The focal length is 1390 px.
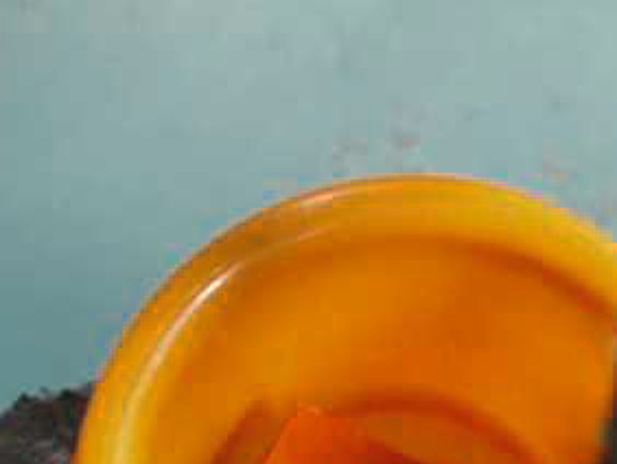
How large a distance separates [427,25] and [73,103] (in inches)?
2.40

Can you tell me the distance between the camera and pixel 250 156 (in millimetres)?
232

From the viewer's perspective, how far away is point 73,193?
0.753 feet

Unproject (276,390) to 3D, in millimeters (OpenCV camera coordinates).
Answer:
(-3, 14, 123)

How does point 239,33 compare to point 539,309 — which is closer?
point 539,309

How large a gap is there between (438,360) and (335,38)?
4.87 inches

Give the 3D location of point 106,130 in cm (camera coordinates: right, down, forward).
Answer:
(-3.3, -1.7, 23.4)

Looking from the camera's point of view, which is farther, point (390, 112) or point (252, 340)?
point (390, 112)

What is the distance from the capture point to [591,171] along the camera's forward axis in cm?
23.1

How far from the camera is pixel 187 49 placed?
23.9 cm

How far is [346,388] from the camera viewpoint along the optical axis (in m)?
0.126

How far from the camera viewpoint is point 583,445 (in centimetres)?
12.3

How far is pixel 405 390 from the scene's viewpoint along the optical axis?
12.6 centimetres

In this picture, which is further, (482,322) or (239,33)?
(239,33)

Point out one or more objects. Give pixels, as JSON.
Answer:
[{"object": "cup", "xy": [173, 458]}]

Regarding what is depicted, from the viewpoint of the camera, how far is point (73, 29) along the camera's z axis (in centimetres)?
24.1

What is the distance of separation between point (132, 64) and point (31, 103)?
0.018 metres
